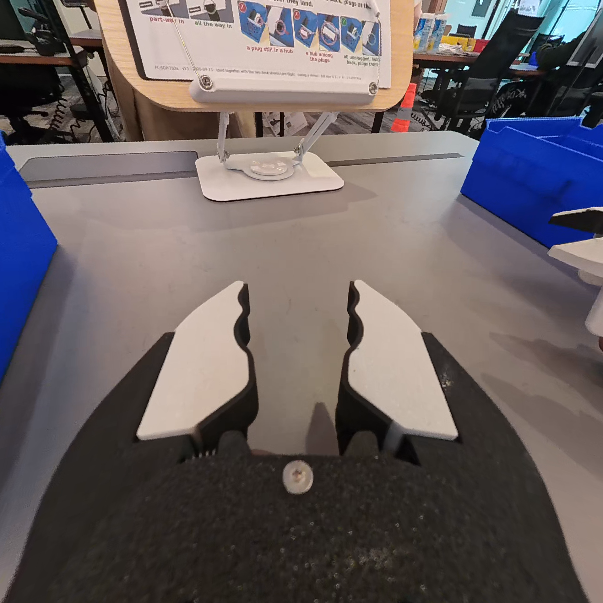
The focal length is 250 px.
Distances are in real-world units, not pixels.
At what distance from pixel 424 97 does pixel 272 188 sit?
315.6 centimetres

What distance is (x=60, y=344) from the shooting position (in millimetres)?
196

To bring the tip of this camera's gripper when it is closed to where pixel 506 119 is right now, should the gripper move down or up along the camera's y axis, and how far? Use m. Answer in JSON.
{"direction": "up", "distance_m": 0.258}

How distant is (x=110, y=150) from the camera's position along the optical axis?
453 millimetres

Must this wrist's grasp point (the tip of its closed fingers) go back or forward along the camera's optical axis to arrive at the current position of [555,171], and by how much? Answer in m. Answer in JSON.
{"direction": "forward", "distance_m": 0.159}

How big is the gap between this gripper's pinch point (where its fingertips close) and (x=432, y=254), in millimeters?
236

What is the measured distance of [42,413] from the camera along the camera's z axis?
0.535 feet

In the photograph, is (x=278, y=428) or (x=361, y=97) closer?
(x=278, y=428)

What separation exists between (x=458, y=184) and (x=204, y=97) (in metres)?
0.432

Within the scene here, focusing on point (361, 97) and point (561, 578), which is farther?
point (361, 97)

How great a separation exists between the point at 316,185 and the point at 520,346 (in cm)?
33.7

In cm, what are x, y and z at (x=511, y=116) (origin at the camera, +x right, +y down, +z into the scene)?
(238.5, -211.0, 287.8)

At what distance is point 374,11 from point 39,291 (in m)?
0.454

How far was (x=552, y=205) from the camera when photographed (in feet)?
1.034

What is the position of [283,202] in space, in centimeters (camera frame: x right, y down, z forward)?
(-2.6, -14.6, 37.2)

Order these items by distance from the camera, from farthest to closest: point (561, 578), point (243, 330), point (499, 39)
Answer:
point (499, 39), point (243, 330), point (561, 578)

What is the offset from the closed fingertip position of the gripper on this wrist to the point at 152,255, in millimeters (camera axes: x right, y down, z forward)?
(-159, -40, 129)

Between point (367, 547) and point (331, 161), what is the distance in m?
0.546

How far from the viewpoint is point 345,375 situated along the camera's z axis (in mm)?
75

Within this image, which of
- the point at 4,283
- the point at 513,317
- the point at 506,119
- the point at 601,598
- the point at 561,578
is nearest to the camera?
the point at 561,578

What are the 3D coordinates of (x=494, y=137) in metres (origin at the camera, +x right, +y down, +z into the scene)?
(0.270, -0.230, 0.354)

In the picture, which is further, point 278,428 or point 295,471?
point 278,428

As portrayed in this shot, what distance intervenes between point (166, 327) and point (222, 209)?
0.650 feet

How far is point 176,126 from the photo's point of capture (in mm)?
1350

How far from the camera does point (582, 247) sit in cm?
15.0

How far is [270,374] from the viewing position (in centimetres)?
19.1

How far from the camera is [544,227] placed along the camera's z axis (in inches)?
13.02
